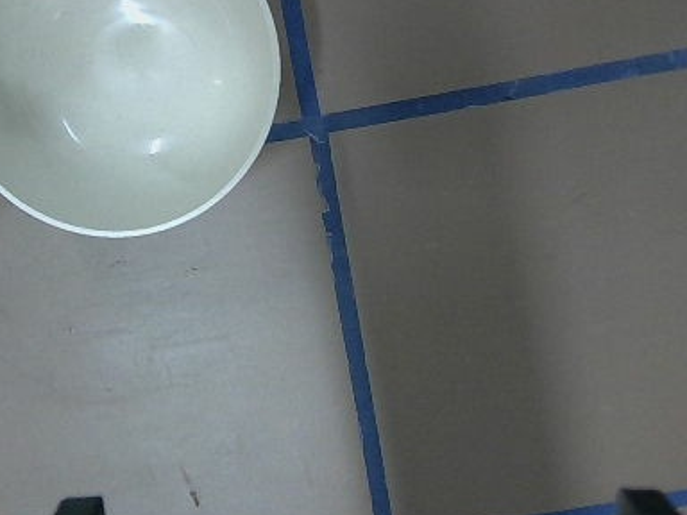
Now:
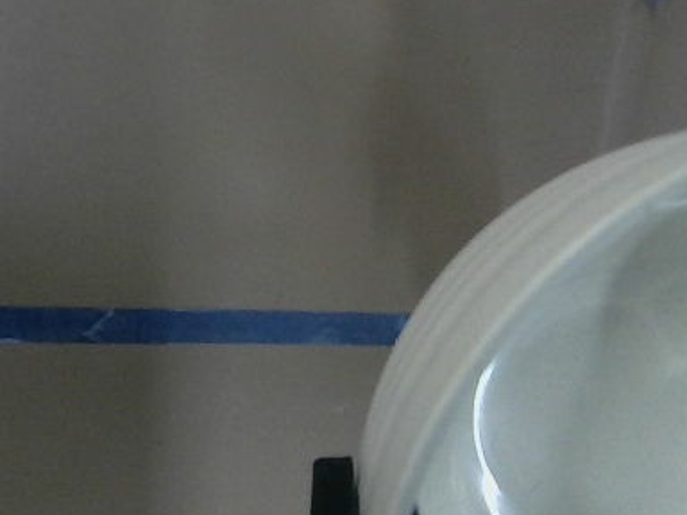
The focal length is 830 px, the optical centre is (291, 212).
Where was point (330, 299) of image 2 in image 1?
[628, 49]
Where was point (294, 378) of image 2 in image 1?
[618, 97]
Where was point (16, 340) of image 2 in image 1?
[473, 104]
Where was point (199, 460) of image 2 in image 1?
[577, 153]
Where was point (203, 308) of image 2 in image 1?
[562, 68]
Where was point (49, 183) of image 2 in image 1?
[475, 20]
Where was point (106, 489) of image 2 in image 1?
[532, 177]
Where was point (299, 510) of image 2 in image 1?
[639, 173]
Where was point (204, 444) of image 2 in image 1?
[578, 143]
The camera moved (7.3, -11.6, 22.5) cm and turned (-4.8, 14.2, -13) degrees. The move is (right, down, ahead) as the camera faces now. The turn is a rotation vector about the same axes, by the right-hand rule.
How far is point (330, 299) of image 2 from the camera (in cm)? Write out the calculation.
In image 1: (628, 49)
Lens distortion: small
Without the rotation = (628, 49) rotated by (4.8, -14.2, 13) degrees = (444, 44)
Shift in y = 44 - 299 = -255 px
Pixels from centre = 44 - 212 = -168 px
Depth = (focal length · move down - pixels from centre · move ahead) / shift = (830 · (-11.6) - (-168) · 22.5) / (-255) = (-9628 - (-3780)) / (-255) = -5848 / (-255) = 22.9 cm
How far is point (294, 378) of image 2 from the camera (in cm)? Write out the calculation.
In image 1: (618, 97)
Lens distortion: small
Without the rotation = (618, 97) rotated by (4.8, -14.2, 13) degrees = (425, 86)
Shift in y = 86 - 378 = -292 px
Pixels from centre = 86 - 212 = -126 px
Depth = (focal length · move down - pixels from centre · move ahead) / shift = (830 · (-11.6) - (-126) · 22.5) / (-292) = (-9628 - (-2835)) / (-292) = -6793 / (-292) = 23.3 cm
